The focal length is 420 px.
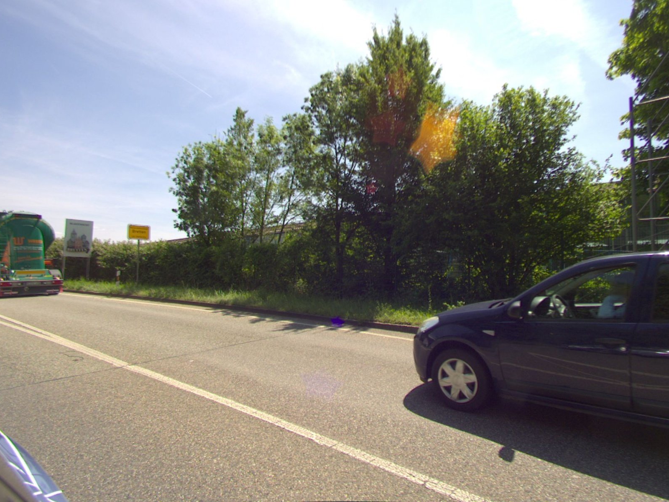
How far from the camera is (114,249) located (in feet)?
94.2

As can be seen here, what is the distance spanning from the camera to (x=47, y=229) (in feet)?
62.6

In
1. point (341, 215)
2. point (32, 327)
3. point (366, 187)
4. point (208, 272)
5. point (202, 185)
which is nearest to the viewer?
point (32, 327)

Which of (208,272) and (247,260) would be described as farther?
(208,272)

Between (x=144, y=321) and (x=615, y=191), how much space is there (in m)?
12.4

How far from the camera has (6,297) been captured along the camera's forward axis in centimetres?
1763

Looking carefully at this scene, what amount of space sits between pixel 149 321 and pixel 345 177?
25.5 feet

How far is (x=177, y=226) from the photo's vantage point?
22936 millimetres

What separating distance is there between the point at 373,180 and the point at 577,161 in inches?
273

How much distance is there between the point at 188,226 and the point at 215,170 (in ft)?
12.6

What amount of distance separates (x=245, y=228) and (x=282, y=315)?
334 inches

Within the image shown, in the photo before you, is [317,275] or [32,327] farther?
[317,275]

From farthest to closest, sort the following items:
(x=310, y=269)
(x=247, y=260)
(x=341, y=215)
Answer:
(x=247, y=260) > (x=310, y=269) > (x=341, y=215)

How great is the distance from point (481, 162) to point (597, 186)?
119 inches

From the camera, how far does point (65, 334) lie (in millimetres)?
8987

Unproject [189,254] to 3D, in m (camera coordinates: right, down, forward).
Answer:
(-7.34, 0.16, 21.52)

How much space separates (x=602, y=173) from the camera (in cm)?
1066

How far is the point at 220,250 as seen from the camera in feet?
66.8

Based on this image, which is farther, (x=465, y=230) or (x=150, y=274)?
(x=150, y=274)

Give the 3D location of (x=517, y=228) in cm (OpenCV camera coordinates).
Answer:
(477, -57, 1068)

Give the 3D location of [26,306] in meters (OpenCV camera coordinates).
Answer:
(-11.54, 2.04, 16.14)

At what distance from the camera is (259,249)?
18.1 meters

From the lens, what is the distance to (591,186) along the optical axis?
35.1ft
